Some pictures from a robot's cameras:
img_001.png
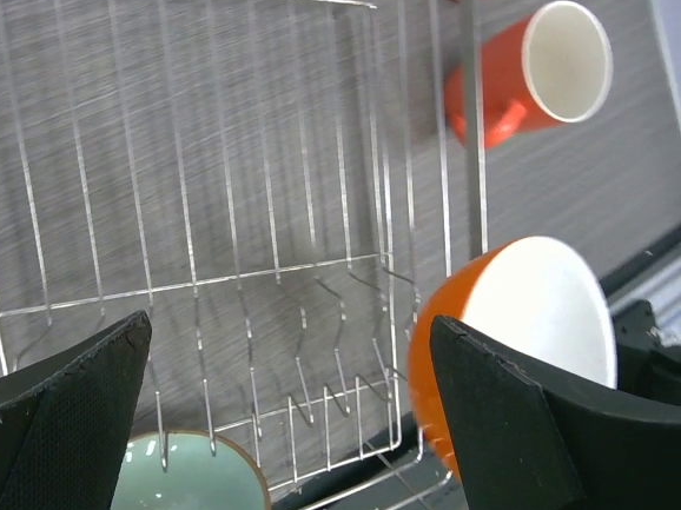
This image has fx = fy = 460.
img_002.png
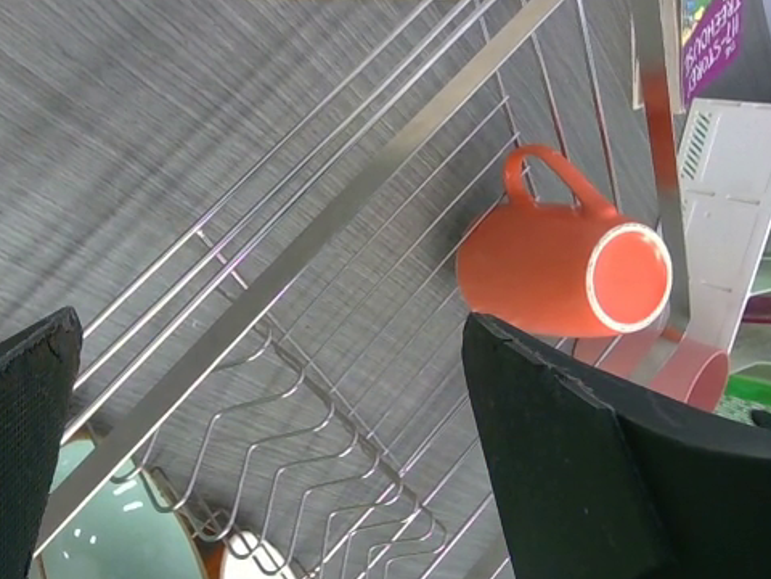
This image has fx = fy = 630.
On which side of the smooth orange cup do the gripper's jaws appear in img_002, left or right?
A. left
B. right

A.

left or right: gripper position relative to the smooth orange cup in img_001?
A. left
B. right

A.

